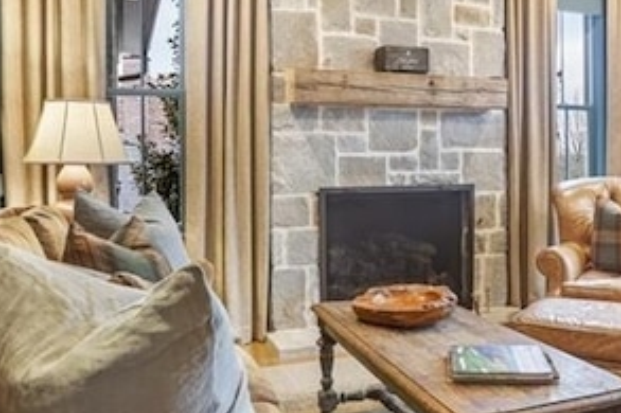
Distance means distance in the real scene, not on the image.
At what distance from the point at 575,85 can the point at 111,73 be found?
127 inches

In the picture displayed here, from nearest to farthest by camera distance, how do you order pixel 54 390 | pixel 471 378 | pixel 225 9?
1. pixel 54 390
2. pixel 471 378
3. pixel 225 9

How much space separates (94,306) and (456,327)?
139 cm

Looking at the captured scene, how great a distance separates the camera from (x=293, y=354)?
3.51 m

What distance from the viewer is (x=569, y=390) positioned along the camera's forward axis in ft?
5.28

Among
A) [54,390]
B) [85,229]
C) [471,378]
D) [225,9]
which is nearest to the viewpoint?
[54,390]

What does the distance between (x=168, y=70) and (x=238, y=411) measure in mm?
3043

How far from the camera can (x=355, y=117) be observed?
386cm

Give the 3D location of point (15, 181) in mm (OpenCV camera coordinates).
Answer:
(-1420, -137, 3433)

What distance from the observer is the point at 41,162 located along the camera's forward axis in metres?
2.98

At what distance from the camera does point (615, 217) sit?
128 inches

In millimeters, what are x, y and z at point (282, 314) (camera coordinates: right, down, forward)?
(-136, 615, 3828)

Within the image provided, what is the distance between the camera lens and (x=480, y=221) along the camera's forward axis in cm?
414

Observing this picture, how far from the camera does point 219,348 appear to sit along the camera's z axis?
3.27 ft

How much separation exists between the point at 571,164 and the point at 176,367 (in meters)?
4.33

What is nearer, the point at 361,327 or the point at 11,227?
the point at 11,227

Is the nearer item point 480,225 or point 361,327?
point 361,327

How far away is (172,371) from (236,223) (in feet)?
9.09

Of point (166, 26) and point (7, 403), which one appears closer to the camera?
point (7, 403)

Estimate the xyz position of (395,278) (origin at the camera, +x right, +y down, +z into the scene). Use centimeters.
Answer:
(55, 45, 409)

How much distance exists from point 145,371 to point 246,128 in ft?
9.35

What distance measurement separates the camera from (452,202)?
410 cm

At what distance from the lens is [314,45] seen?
3.77 metres
